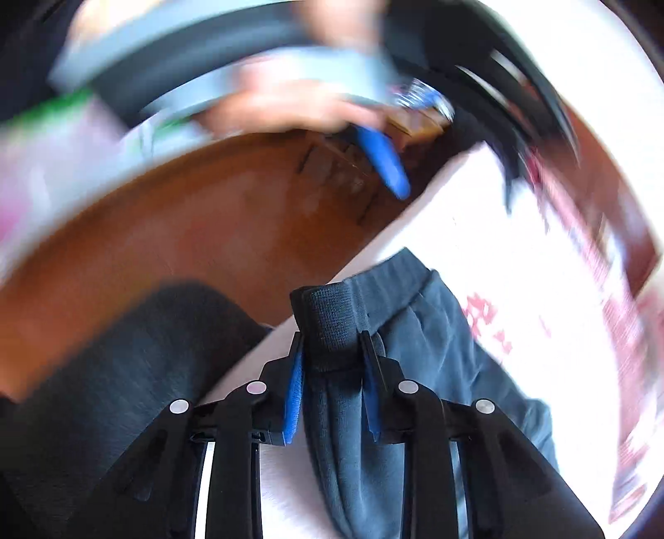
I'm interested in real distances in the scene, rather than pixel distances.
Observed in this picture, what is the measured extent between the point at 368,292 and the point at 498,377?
174 mm

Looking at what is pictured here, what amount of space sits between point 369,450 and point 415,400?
90 mm

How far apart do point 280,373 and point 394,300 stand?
0.377 ft

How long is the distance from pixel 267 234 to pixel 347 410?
0.929m

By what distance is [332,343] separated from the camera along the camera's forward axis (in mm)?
117

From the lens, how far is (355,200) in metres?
1.183

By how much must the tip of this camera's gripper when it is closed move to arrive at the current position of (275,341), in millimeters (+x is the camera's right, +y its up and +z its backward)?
(-41, -8, -45)

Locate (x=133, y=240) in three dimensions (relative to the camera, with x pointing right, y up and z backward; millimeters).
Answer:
(-773, 144, -767)

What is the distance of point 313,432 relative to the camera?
118 millimetres

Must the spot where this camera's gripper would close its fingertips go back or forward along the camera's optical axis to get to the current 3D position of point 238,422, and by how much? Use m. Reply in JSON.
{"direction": "back", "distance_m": 0.071}

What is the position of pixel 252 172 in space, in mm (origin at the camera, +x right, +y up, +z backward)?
(-383, 504, -1117)

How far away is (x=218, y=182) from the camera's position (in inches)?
40.43

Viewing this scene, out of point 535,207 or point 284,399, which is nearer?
point 284,399

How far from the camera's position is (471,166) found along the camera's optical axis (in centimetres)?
60.2

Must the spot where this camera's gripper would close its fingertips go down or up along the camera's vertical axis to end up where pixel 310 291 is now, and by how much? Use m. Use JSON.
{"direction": "up", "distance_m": 0.030}

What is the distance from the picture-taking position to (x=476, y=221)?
16.02 inches

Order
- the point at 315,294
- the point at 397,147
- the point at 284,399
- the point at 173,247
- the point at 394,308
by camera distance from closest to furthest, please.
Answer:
1. the point at 284,399
2. the point at 315,294
3. the point at 394,308
4. the point at 397,147
5. the point at 173,247

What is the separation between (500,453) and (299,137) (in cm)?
160.7

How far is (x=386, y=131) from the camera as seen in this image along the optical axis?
701 mm

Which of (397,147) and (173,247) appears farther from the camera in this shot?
(173,247)

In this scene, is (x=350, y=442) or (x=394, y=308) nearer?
(x=350, y=442)

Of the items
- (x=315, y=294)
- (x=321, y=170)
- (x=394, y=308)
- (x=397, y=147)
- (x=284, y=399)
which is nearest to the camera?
(x=284, y=399)

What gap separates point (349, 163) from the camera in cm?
91.2

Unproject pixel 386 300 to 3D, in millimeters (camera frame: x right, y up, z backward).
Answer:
(37, -16, -176)

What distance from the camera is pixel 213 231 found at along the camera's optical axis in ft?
2.970

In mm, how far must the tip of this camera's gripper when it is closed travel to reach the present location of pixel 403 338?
60

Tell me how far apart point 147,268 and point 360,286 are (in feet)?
2.937
